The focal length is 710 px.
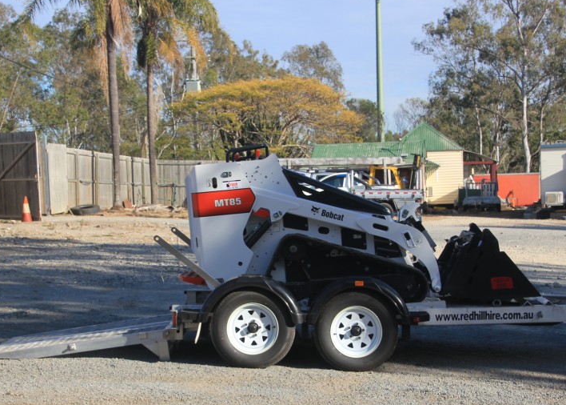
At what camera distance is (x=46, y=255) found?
14.5m

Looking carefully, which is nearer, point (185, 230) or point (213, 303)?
point (213, 303)

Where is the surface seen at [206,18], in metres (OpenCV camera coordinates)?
(-3.54, -8.56, 33.47)

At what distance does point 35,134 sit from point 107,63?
7397 millimetres

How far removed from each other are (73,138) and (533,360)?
54.3 metres

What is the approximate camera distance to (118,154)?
31.1 m

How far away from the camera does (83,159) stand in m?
30.5

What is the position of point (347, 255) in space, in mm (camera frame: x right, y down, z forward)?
(609, 503, 6739)

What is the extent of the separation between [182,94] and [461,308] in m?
49.9

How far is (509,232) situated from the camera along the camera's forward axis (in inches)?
867

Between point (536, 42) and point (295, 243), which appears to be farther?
point (536, 42)

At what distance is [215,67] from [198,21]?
26147mm

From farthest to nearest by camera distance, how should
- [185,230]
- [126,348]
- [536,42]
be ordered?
1. [536,42]
2. [185,230]
3. [126,348]

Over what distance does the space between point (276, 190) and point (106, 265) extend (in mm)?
7461

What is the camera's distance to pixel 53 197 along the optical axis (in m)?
27.0

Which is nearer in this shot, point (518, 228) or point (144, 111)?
point (518, 228)

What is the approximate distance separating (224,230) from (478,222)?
75.6ft

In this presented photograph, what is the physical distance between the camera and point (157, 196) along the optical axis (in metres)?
37.3

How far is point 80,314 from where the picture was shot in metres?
9.36

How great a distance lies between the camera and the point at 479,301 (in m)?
6.69

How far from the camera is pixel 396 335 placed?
630cm

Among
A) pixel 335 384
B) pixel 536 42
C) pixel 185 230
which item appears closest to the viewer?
pixel 335 384

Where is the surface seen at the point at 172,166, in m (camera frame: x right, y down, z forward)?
(-6.21, -2.04, 40.32)
